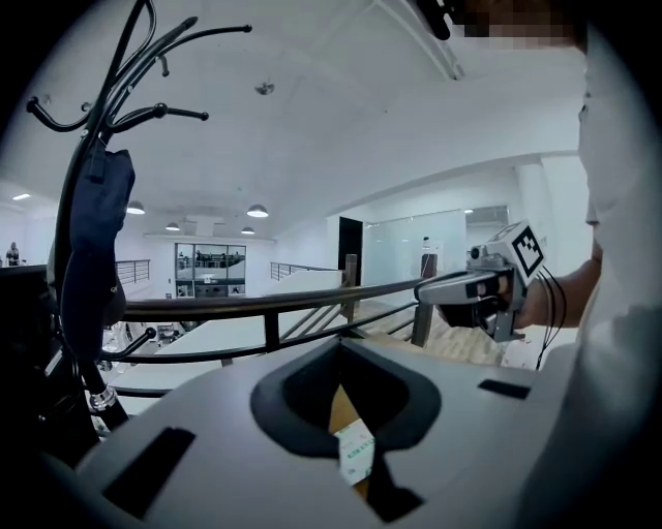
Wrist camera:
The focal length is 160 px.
From where the picture was taken, the spot at (203,265) is about 519 cm away.
As far as I can tell, the spot at (471,205) is 258 cm from the camera.
The range from the camera to the spot at (281,146) is 254 cm.
Along the camera's viewing axis, the spot at (354,199) is 248 cm out.
Looking through the camera, the spot at (196,229) is about 444 cm away.
The camera is separated from the spot at (307,168) by 330 cm.
The distance between the lens and the spot at (257,183) is 363 cm.
